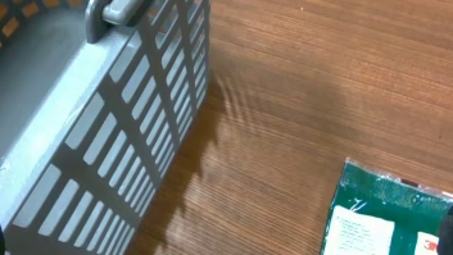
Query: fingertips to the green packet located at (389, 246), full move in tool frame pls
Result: Shift 5.6 in to the right, 8.1 in down and 7.3 in forward.
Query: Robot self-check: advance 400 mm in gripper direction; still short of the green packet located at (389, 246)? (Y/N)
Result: N
